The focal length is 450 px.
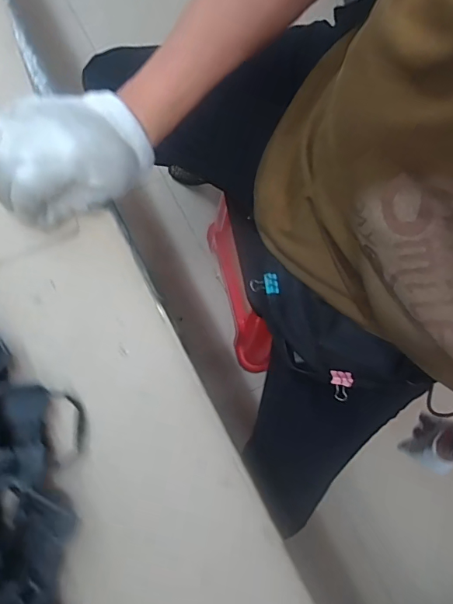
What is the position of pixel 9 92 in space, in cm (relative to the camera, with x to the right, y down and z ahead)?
(-21.0, -20.3, 43.3)

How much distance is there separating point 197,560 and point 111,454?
9.9 cm

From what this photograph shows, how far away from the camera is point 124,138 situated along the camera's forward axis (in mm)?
385

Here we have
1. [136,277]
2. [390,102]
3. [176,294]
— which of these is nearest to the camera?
[390,102]

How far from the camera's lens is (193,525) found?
1.077ft

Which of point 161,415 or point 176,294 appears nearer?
point 161,415

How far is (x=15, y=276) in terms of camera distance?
1.244ft

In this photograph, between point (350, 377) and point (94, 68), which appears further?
point (94, 68)

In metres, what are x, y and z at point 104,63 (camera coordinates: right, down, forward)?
(-0.182, -0.356, 0.667)

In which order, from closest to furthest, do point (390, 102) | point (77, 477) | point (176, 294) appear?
point (390, 102) → point (77, 477) → point (176, 294)

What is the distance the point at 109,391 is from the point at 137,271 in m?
0.102

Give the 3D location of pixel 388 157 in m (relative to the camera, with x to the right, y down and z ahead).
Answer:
(0.088, -0.078, 0.243)

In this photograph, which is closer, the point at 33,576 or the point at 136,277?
the point at 33,576

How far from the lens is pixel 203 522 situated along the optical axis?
0.329 meters

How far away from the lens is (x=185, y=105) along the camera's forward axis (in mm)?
387

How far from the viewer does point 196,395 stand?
14.17 inches

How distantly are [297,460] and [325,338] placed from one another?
198 mm

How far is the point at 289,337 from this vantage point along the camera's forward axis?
42.7 centimetres

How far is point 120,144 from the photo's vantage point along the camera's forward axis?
0.381 m

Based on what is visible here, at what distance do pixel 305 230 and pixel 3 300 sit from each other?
0.878 feet

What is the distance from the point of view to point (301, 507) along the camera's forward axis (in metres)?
0.524

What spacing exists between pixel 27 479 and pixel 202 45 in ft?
1.154

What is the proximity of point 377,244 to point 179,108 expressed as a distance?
0.218 meters
